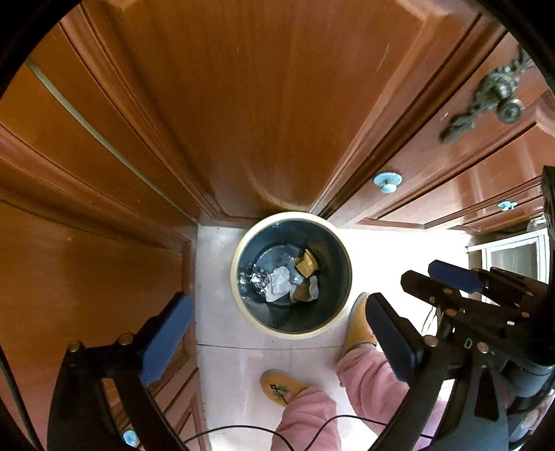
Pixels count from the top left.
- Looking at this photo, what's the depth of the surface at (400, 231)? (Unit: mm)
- Depth: 659 mm.
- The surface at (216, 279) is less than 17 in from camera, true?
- No.
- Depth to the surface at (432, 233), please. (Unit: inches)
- Maybe 26.4 in.
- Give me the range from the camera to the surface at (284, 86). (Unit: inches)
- I'd estimate 4.9 in.
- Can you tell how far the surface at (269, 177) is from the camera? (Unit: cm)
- 28.2 cm.
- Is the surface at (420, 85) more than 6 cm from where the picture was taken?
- Yes.
